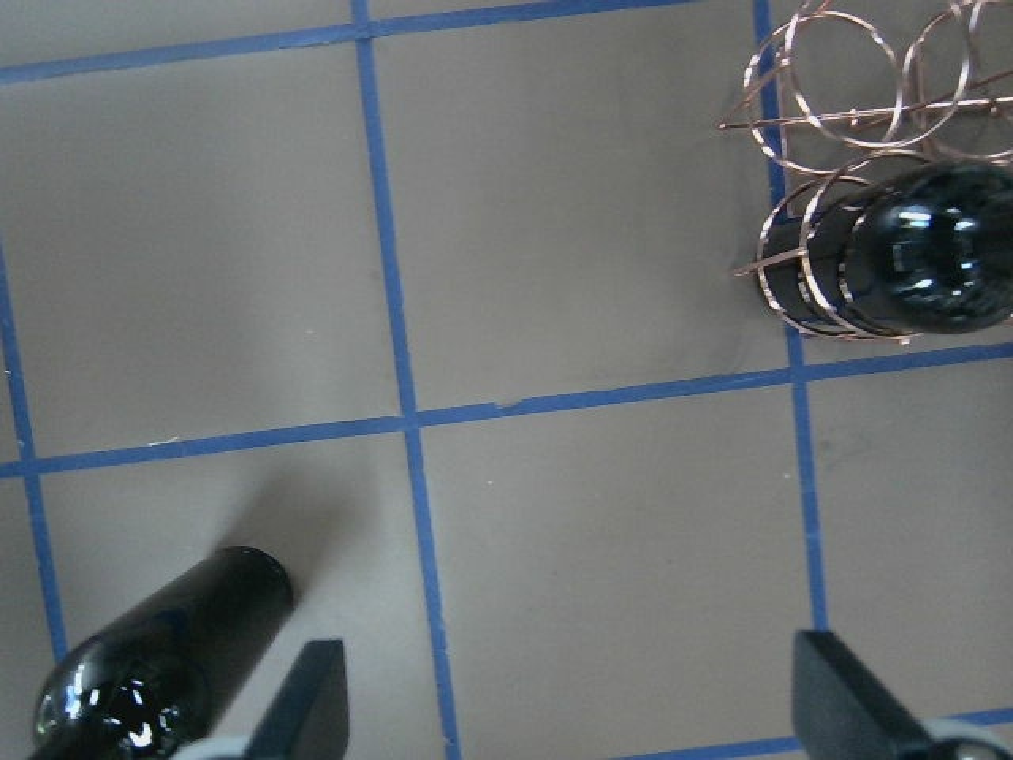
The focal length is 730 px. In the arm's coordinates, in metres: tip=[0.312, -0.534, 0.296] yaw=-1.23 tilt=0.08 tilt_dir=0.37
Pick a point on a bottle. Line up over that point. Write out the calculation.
Bottle: at (912, 252)
Going straight down, the gripper lands at: (532, 467)
Error right in the image ≈ 0.148 m
Error up in the image ≈ 0.104 m
Image right, in the arm's axes = (cos(yaw), sin(yaw)) = (cos(-1.23), sin(-1.23)) = (0.334, -0.942)
Image up, in the arm's axes = (-sin(yaw), cos(yaw)) = (0.942, 0.334)
Move = error right × image right + error up × image up = 0.148 × (0.334, -0.942) + 0.104 × (0.942, 0.334) = (0.147, -0.105) m
New position = tip + move = (0.312, -0.534) + (0.147, -0.105) = (0.459, -0.639) m
Distance to move = √(0.147² + (-0.105)²) = 0.181 m
Lined up before moving (within 0.02 m)? 0.181 ≥ 0.02, so no
